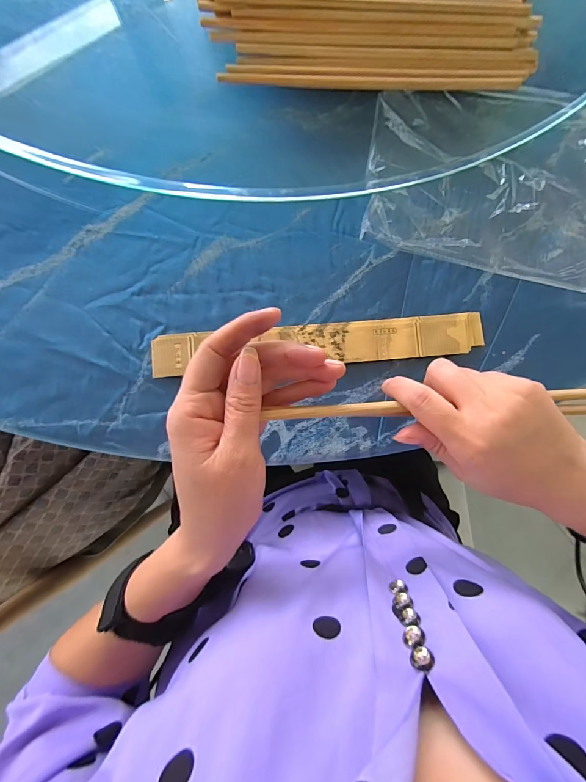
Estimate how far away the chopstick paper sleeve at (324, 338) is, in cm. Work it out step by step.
Endpoints: (150, 356), (482, 331)
Actual span ≈ 28.6 cm
Apparent span = √((482 − 150)² + (356 − 331)²) = 333 px
Focal length ≈ 360 px
Depth = focal length × actual span / apparent span = 360 × 28.6 / 333 = 30.9 cm
